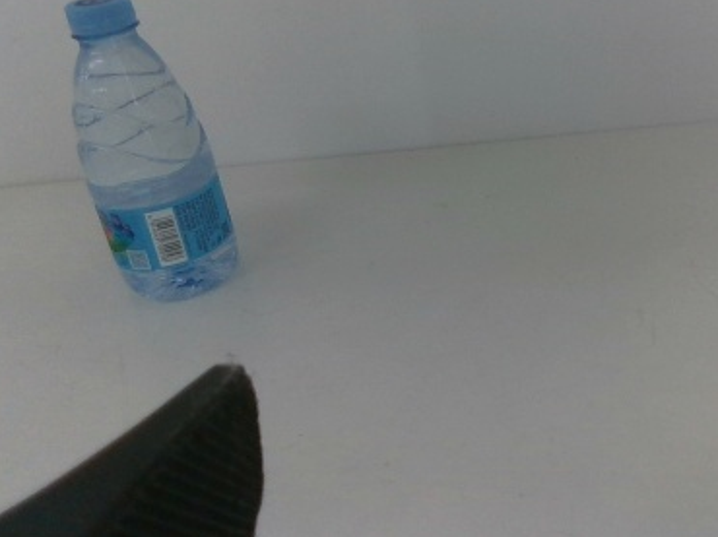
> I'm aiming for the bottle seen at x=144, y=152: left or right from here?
Left.
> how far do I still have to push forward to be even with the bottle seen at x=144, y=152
338 millimetres.
